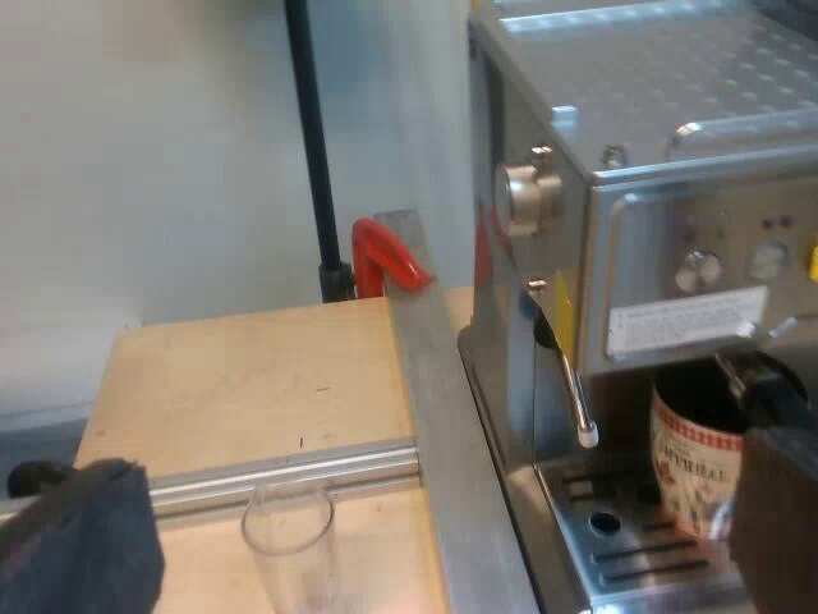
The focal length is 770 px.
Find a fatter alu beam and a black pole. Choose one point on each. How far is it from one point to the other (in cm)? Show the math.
Fatter alu beam: at (427, 371), depth ~ 62.8 cm
Black pole: at (311, 141), depth ~ 95.2 cm
Gap across the image ~ 29.8 cm
Depth gap = 95.2 - 62.8 = 32.4 cm
Distance = sqrt(gap across the image**2 + depth gap**2) = sqrt(29.8**2 + 32.4**2) = 44.0 cm
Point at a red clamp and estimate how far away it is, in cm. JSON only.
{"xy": [390, 255], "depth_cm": 76.2}
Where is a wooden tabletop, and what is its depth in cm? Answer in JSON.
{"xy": [242, 385], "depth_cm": 70.7}
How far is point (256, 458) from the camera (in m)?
0.63
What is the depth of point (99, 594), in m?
0.10
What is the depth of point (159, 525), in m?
0.57
